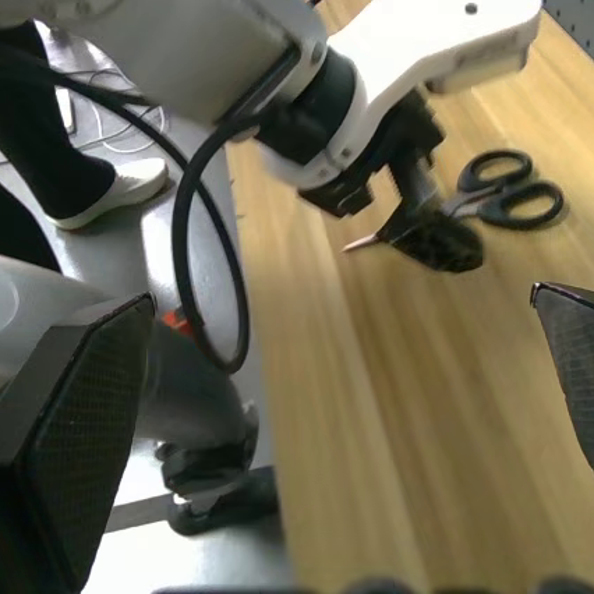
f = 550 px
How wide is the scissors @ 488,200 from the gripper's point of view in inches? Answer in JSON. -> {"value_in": 2.4}
